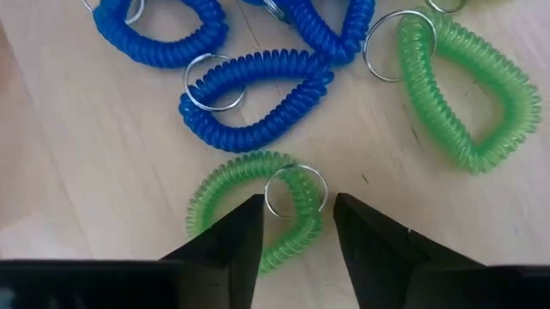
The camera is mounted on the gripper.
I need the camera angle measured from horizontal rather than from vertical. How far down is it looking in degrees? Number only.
79
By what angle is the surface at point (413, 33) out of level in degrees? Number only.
13
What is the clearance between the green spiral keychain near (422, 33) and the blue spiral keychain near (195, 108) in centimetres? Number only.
1.2
